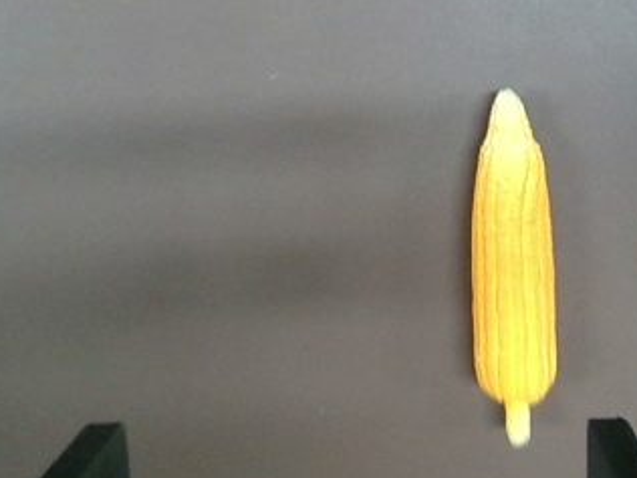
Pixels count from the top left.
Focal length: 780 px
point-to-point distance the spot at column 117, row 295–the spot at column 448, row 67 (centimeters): 25.2
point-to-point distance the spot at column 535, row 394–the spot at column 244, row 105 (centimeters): 24.2
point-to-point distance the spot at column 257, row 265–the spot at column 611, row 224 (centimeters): 21.9
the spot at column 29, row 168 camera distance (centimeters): 50.6
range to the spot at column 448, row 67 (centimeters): 44.8
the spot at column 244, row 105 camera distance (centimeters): 47.4
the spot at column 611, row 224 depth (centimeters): 45.6
